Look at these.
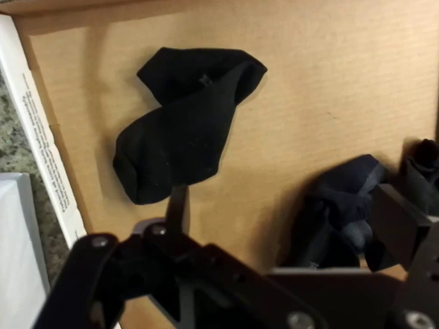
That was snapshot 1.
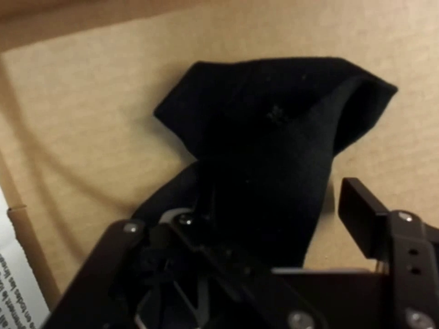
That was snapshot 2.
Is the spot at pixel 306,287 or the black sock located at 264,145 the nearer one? spot at pixel 306,287
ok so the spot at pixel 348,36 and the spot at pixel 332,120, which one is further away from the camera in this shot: spot at pixel 348,36
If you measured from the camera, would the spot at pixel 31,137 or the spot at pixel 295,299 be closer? spot at pixel 295,299
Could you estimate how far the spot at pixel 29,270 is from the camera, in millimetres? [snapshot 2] 163
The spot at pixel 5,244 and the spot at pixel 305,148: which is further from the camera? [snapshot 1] spot at pixel 305,148
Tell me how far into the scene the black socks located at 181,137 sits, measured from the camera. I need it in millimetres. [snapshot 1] 276
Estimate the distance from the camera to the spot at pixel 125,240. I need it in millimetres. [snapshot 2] 108
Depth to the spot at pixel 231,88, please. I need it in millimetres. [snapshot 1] 264
